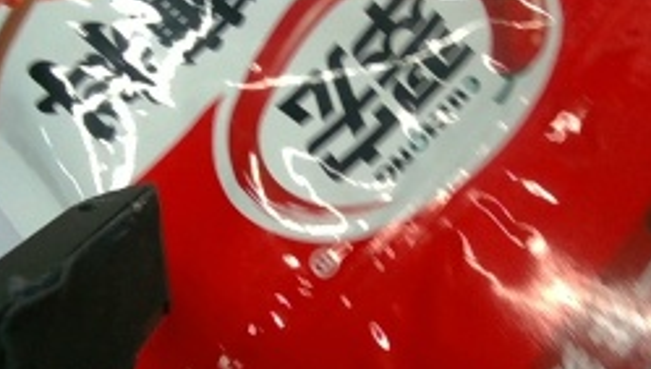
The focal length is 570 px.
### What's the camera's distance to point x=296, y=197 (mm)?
roughly 116 mm

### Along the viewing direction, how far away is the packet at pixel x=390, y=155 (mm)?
roughly 115 mm

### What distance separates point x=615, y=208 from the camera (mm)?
roughly 88 mm

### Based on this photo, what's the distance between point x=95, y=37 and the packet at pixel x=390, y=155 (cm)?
roughly 7.6 cm

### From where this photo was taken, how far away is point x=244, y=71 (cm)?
roughly 13.0 cm

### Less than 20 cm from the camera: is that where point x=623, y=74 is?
yes

